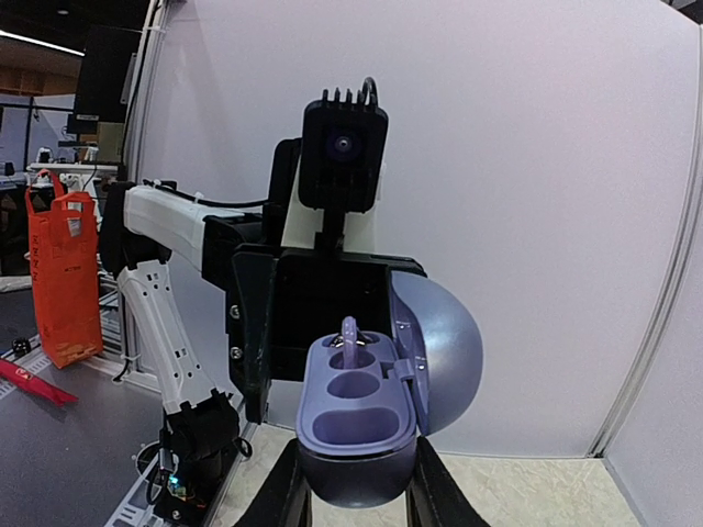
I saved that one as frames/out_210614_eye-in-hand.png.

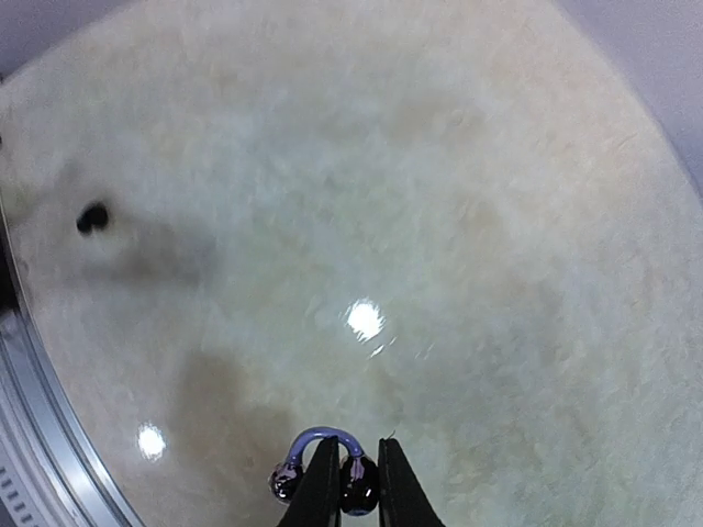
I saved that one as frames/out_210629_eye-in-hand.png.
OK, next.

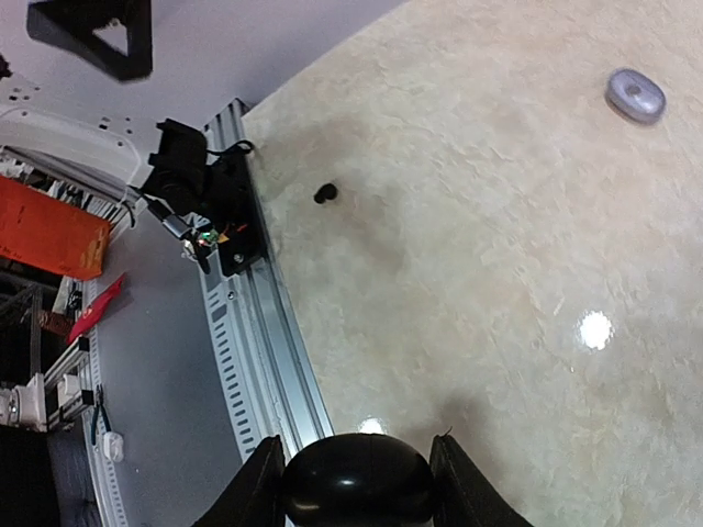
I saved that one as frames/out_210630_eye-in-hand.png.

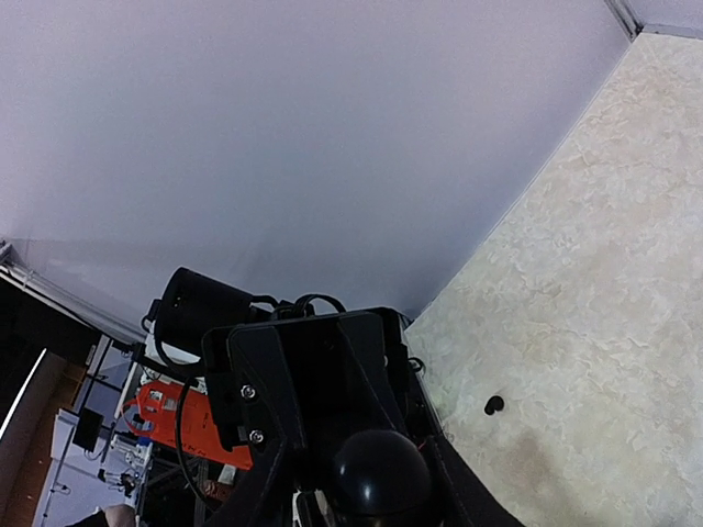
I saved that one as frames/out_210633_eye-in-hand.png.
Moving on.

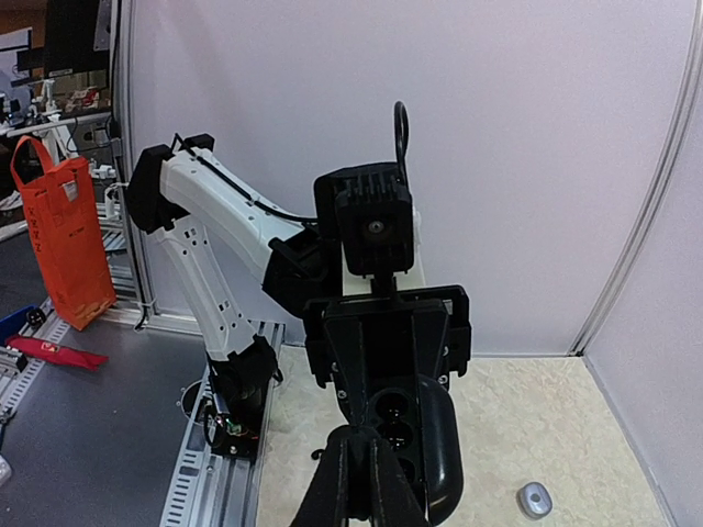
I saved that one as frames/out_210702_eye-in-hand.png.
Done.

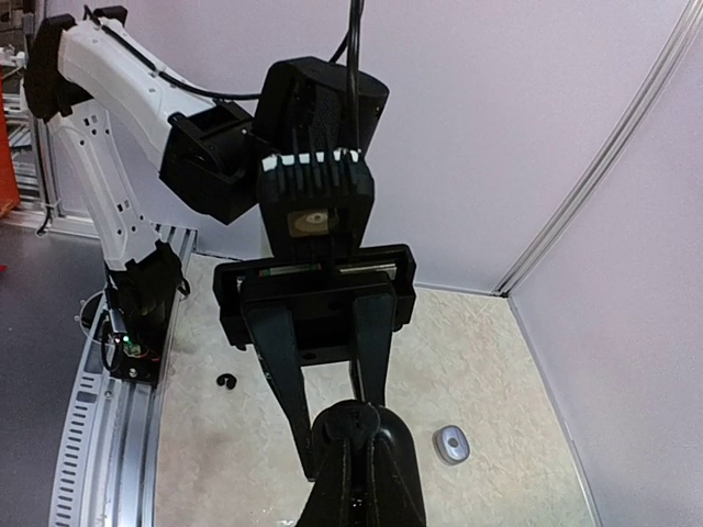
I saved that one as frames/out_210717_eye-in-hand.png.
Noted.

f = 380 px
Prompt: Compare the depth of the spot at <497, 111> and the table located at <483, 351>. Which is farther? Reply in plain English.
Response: Between the spot at <497, 111> and the table located at <483, 351>, the greater distance from the camera belongs to the table located at <483, 351>.

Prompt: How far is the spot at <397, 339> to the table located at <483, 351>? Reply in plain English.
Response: The actual distance between the spot at <397, 339> and the table located at <483, 351> is close to 19.4 cm.

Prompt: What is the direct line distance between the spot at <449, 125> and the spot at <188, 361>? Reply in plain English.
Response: A string stretched from the spot at <449, 125> to the spot at <188, 361> would measure 54.4 cm.

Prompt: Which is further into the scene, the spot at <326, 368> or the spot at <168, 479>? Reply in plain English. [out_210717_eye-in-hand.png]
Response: Comparing how far the spot at <326, 368> and the spot at <168, 479> are from the camera, the farther is the spot at <326, 368>.

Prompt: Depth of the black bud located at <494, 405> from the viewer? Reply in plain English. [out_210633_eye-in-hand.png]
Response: The black bud located at <494, 405> sits 41.9 cm from the camera.

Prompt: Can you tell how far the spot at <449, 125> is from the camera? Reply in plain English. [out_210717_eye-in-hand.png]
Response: The spot at <449, 125> has a depth from the camera of 57.6 cm.

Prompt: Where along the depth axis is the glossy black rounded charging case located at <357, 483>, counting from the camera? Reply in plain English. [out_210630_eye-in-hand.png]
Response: In camera coordinates, the glossy black rounded charging case located at <357, 483> has a depth of 7.4 cm.

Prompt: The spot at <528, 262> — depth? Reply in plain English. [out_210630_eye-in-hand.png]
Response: Measured from the camera, the spot at <528, 262> is 29.4 cm away.

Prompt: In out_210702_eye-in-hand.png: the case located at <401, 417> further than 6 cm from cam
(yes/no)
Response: Yes

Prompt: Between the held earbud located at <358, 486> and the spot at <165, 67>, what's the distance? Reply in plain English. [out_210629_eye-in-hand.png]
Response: Between the held earbud located at <358, 486> and the spot at <165, 67>, the distance is 35.0 cm.

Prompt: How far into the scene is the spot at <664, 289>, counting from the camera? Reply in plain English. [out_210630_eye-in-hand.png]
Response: From the lens, the spot at <664, 289> is about 23.0 cm away.

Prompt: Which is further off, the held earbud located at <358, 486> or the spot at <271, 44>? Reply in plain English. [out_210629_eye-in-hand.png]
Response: Between the held earbud located at <358, 486> and the spot at <271, 44>, the more distant from the lens is the spot at <271, 44>.

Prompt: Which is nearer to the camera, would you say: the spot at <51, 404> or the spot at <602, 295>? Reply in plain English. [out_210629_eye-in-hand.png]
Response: Of the two, the spot at <51, 404> and the spot at <602, 295>, the one nearest the camera is the spot at <51, 404>.

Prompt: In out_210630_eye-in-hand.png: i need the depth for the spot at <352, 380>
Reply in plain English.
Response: Looking through the camera, the spot at <352, 380> is about 34.1 cm away.

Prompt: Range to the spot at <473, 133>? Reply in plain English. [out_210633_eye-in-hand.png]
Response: In camera coordinates, the spot at <473, 133> has a depth of 54.3 cm.

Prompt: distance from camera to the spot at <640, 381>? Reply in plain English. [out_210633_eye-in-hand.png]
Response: From where the picture was taken, the spot at <640, 381> is about 28.4 cm away.

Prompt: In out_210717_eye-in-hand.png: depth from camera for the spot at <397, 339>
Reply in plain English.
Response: The depth at the spot at <397, 339> is 64.9 cm.

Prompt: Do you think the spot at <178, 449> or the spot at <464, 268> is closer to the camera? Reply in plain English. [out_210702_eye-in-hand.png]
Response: Comparing the spot at <178, 449> with the spot at <464, 268>, the nearer to the camera is the spot at <178, 449>.

